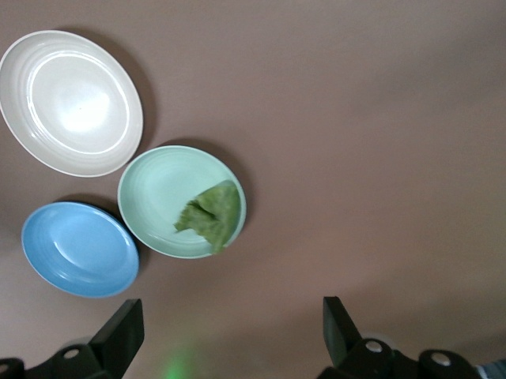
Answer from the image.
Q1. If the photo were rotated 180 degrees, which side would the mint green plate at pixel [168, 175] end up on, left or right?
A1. right

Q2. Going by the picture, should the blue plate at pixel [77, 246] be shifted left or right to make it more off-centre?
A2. left

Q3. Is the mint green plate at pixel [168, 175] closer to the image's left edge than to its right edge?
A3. yes

